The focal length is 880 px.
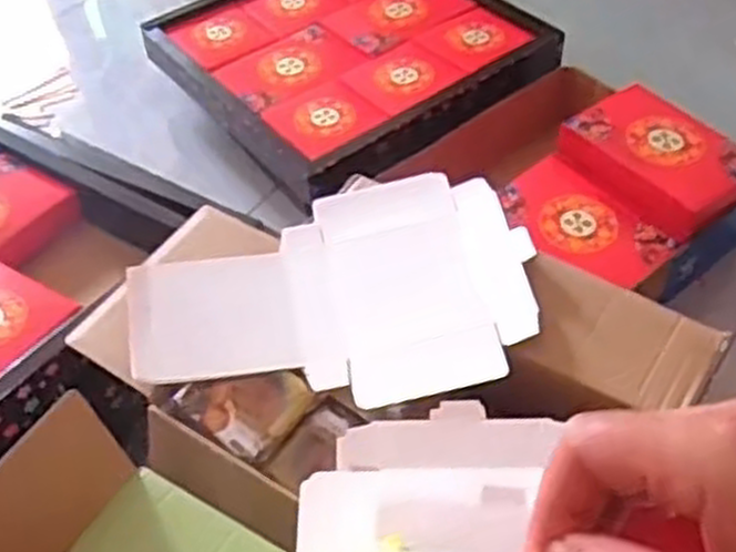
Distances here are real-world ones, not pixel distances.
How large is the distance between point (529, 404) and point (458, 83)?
0.571 m

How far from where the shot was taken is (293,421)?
749 mm

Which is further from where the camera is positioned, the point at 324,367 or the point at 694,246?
the point at 694,246

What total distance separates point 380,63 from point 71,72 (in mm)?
593

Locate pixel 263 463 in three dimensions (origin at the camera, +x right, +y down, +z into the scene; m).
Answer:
(-0.089, 0.159, 0.739)

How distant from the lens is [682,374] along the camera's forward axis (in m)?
0.718

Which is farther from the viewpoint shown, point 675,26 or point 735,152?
point 675,26

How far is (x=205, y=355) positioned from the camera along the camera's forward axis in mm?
768

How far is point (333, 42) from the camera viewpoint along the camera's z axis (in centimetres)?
127.4

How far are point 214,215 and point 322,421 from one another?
24.3 cm

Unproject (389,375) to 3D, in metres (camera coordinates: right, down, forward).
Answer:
(0.018, 0.085, 0.754)

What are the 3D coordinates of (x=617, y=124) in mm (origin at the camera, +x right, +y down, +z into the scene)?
(298, -180, 1060)

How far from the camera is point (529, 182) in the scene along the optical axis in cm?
105.1

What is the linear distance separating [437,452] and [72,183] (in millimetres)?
556

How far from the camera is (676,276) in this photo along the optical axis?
3.355 feet

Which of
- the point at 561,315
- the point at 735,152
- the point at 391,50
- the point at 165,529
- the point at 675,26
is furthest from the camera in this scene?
the point at 675,26

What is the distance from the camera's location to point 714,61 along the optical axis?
1331 millimetres

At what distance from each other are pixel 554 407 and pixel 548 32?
26.86 inches

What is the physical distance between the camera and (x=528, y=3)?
1486mm

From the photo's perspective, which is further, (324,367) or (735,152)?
(735,152)

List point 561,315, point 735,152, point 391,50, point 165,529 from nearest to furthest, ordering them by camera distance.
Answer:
1. point 165,529
2. point 561,315
3. point 735,152
4. point 391,50

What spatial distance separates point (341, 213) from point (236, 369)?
0.197 meters

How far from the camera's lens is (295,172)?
1.105 m
